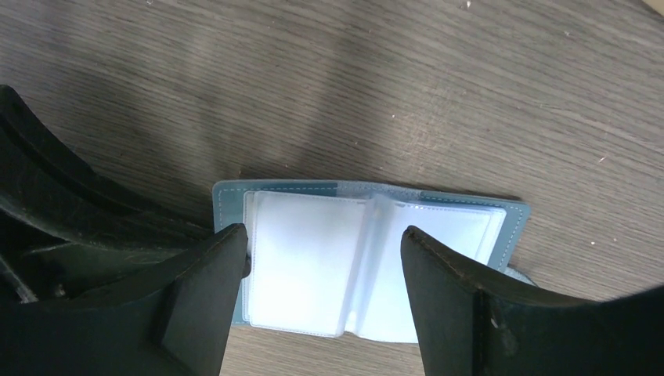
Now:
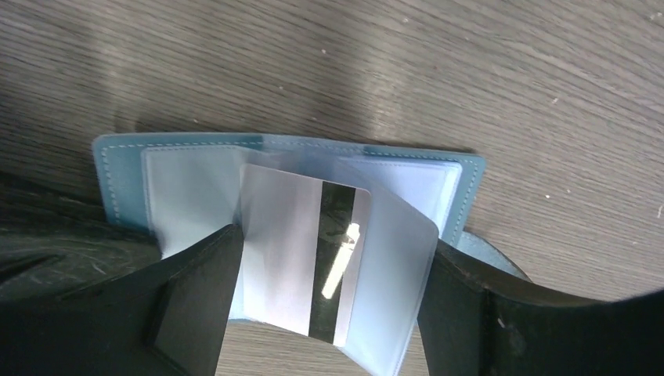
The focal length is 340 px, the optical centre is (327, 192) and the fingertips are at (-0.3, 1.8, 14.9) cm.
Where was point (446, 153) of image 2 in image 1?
[494, 200]
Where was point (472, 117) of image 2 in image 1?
[520, 171]
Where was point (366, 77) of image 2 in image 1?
[427, 136]
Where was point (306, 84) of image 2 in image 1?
[376, 141]
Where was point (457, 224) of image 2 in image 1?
[502, 261]
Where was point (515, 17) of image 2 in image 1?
[564, 90]
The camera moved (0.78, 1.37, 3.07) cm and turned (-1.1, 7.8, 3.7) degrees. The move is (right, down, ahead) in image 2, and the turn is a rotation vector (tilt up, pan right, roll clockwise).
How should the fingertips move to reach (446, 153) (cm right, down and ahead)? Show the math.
Match in image 1: (494, 200)
Lens distortion: small
Without the rotation = (494, 200) rotated by (1.1, -7.8, -3.7) degrees = (440, 184)
Disparity in y = 184 - 153 = 31 px
Pixels from centre = 184 - 192 = -8 px
Depth = (focal length · move down - pixels from centre · move ahead) / disparity = (340 · 1.37 - (-8) · 3.07) / 31 = (465.8 - (-24.56)) / 31 = 490.36 / 31 = 15.8 cm
Right of the camera = (x - centre x) · depth / focal length = (446 - 327) · 15.8 / 340 = 5.5 cm
Down from the camera = (y - centre y) · depth / focal length = (153 - 192) · 15.8 / 340 = -1.8 cm
Offset = (right, down, depth) - fingertips = (5.5, -1.8, 15.8) - (-0.3, 1.8, 14.9) = (5.8, -3.6, 0.9) cm
Between the fingers? no
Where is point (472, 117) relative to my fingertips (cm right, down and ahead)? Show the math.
Match in image 1: (520, 171)
Lens distortion: small
Without the rotation = (520, 171) rotated by (1.1, -7.8, -3.7) degrees = (461, 156)
Disparity in y = 156 - 117 = 39 px
Pixels from centre = 156 - 192 = -36 px
Depth = (focal length · move down - pixels from centre · move ahead) / disparity = (340 · 1.37 - (-36) · 3.07) / 39 = (465.8 - (-110.52)) / 39 = 576.32 / 39 = 14.8 cm
Right of the camera = (x - centre x) · depth / focal length = (472 - 327) · 14.8 / 340 = 6.3 cm
Down from the camera = (y - centre y) · depth / focal length = (117 - 192) · 14.8 / 340 = -3.3 cm
Offset = (right, down, depth) - fingertips = (6.3, -3.3, 14.8) - (-0.3, 1.8, 14.9) = (6.6, -5.1, -0.1) cm
Between the fingers? no
